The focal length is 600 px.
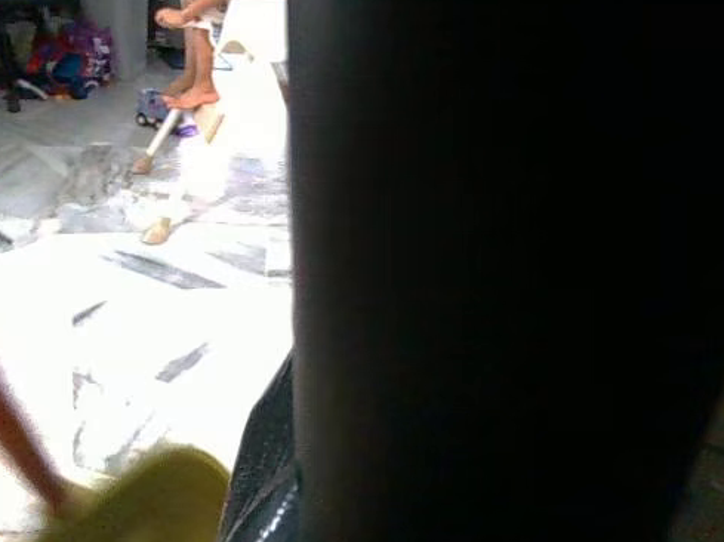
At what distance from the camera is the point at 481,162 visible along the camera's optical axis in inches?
2.10

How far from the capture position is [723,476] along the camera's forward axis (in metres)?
0.474

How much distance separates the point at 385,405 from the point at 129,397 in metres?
1.198

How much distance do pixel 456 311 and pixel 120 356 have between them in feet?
4.270

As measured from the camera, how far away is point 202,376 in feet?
4.008

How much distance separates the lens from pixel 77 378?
3.855 ft

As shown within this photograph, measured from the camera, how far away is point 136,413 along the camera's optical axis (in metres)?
1.118

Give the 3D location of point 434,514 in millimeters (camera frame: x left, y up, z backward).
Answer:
(-8, -26, -66)

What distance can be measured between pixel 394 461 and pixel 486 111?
0.122ft

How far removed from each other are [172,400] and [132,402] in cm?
7.3

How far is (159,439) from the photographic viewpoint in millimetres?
1074

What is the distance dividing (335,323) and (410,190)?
0.017 m

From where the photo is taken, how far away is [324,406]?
2.72 inches

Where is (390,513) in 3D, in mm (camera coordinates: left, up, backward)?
(-3, -27, -67)

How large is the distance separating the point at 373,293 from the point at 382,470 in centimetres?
2.1

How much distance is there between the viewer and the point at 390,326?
0.059 meters

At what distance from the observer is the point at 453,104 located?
53mm

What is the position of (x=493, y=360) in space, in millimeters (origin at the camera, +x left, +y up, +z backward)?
(-13, -9, -58)
